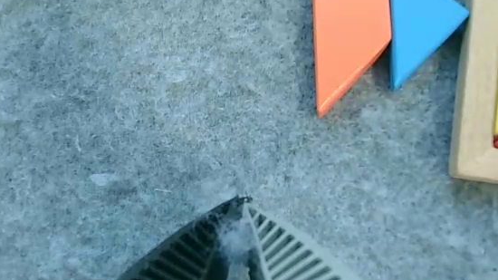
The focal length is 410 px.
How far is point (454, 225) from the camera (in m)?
0.129
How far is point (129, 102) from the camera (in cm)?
15.5
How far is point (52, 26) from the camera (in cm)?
16.6
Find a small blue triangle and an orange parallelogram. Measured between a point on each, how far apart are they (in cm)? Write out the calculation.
Small blue triangle: at (426, 15), depth ≈ 13.1 cm
Orange parallelogram: at (351, 4), depth ≈ 13.6 cm
Offset across the image ≈ 2.3 cm
Depth offset = 13.6 - 13.1 = 0.5 cm
Straight-line distance = sqrt(offset across the image^2 + depth offset^2) = sqrt(2.3^2 + 0.5^2) = 2.4 cm
